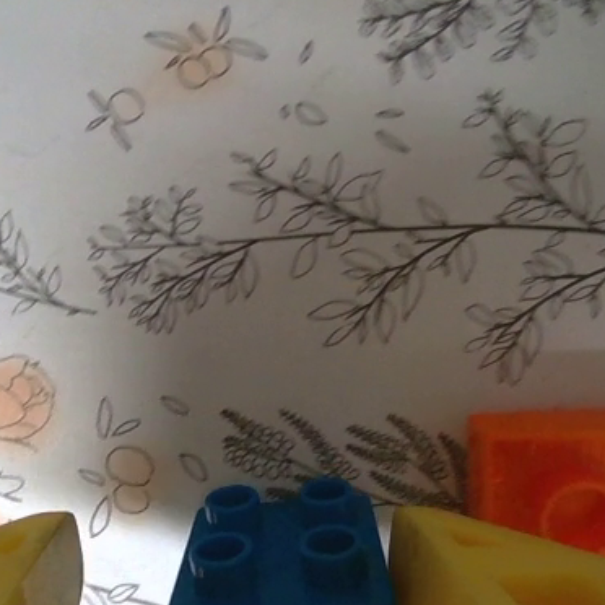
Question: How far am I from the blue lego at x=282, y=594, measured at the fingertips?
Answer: Approximately 0.011 meters

